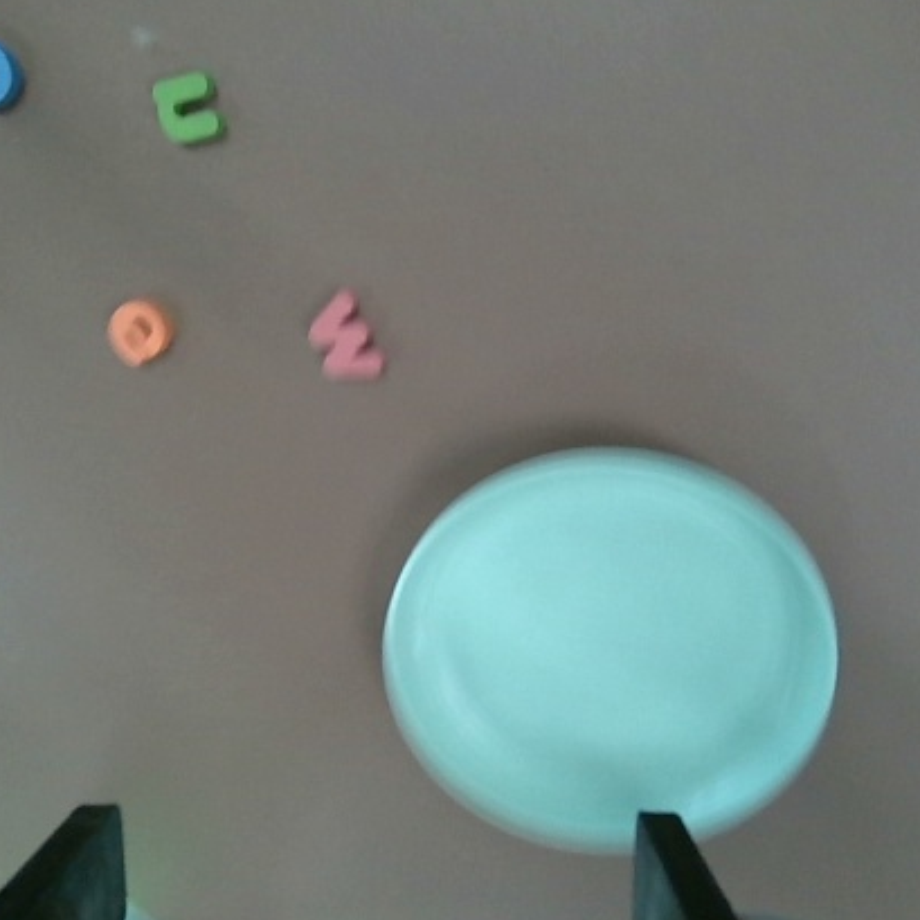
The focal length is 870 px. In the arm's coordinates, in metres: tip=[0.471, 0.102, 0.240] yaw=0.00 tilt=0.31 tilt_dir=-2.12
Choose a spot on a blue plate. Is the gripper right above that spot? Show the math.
Blue plate: at (610, 639)
Going straight down, the gripper lands at: (504, 448)
Error right in the picture ≈ 0.052 m
Error up in the picture ≈ -0.090 m
Picture right, in the arm's axes = (cos(yaw), sin(yaw)) = (cos(0.00), sin(0.00)) = (1.000, 0.000)
Picture up, in the arm's axes = (-sin(yaw), cos(yaw)) = (0.000, 1.000)
Move = error right × picture right + error up × picture up = 0.052 × (1.000, 0.000) + (-0.090) × (0.000, 1.000) = (0.052, -0.090) m
Target = tip + move = (0.471, 0.102) + (0.052, -0.090) = (0.523, 0.012) m
Distance to move = √(0.052² + (-0.090)²) = 0.104 m
Lined up (within 0.02 m)? 0.104 ≥ 0.02, so no
